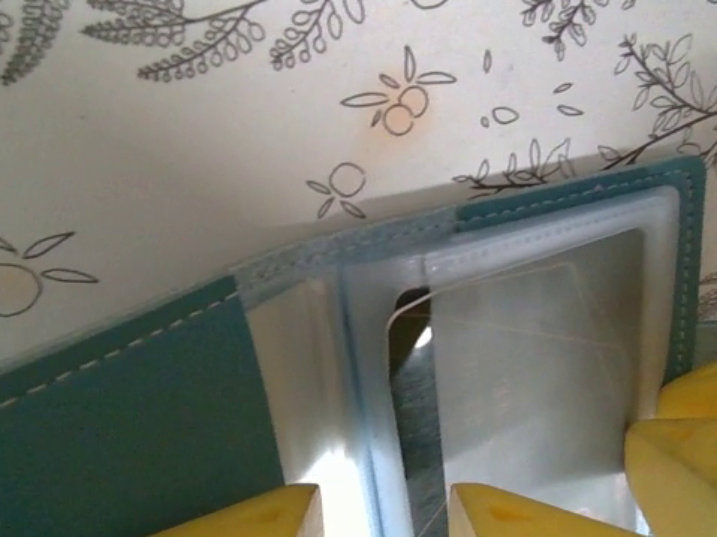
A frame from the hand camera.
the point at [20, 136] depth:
7.8 cm.
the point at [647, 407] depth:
12.5 cm.
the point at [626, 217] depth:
10.9 cm.
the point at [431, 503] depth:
10.6 cm.
